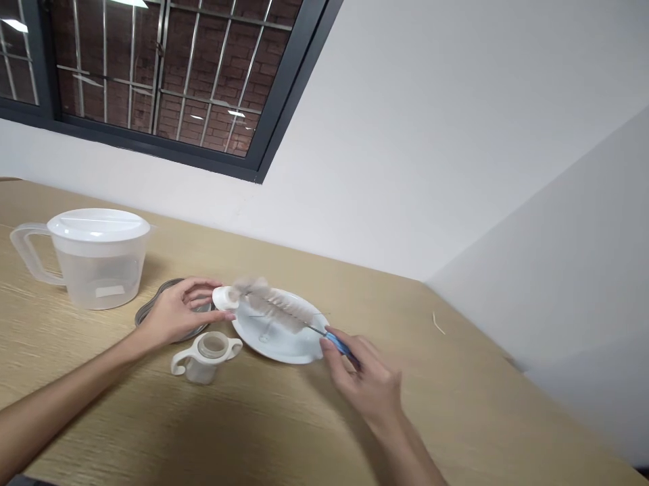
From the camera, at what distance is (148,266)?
40.7 centimetres

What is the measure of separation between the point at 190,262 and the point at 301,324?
0.367m

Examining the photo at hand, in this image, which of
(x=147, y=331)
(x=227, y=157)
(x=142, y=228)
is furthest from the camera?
(x=227, y=157)

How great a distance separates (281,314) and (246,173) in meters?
0.667

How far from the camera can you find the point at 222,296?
0.875 feet

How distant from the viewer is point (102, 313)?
0.261m

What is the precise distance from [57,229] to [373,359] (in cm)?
47.4

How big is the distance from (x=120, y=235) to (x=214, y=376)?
31.5 centimetres

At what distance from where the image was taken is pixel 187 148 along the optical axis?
0.631 metres

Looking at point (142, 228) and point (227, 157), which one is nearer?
point (142, 228)

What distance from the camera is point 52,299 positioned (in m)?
0.232

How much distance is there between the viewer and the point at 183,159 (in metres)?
0.640

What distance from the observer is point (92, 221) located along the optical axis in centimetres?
20.8

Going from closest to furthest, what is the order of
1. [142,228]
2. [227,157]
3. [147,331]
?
[147,331], [142,228], [227,157]

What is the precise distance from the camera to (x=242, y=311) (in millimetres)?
394

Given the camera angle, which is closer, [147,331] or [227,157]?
[147,331]

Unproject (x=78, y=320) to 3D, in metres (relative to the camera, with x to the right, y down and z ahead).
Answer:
(-0.394, 0.177, 0.230)

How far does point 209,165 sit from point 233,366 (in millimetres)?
786

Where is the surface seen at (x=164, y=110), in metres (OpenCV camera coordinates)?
(-1.059, -1.258, 1.181)

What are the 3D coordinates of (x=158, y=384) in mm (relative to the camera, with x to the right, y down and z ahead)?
(-218, 265, 232)

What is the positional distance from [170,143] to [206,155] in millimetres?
139

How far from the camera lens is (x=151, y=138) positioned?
575 millimetres
